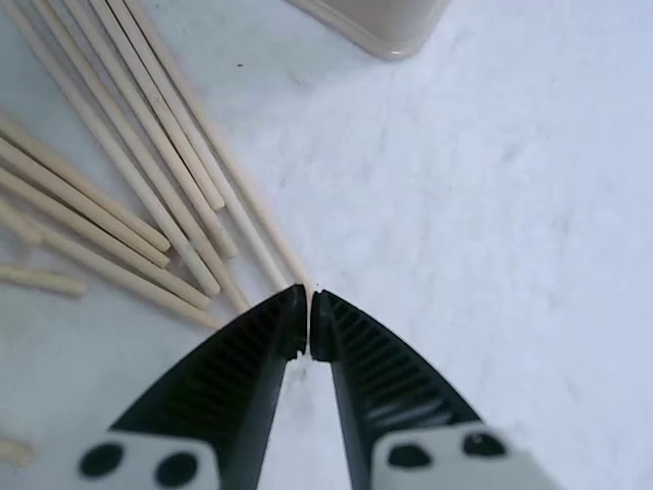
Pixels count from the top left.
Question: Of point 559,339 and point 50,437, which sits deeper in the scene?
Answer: Point 559,339

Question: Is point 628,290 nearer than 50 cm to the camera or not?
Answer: Yes

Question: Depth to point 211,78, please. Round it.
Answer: 19 cm

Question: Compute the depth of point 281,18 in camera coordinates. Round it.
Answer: 20 cm

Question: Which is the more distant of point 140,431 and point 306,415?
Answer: Point 306,415

